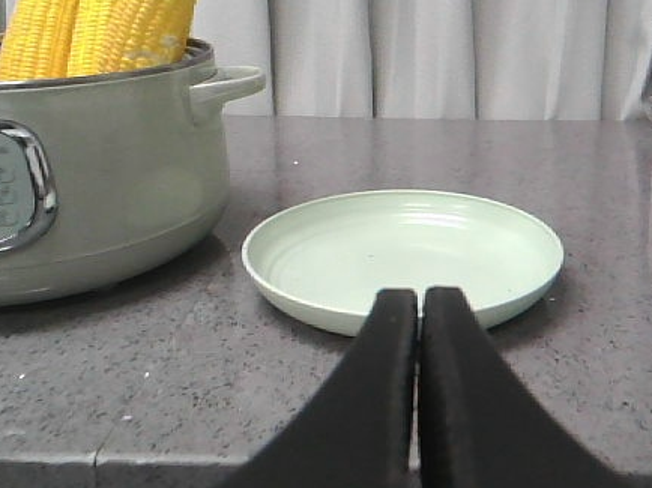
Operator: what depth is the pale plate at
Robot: The depth is 486 mm.
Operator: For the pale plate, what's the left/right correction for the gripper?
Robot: 63 mm to the left.
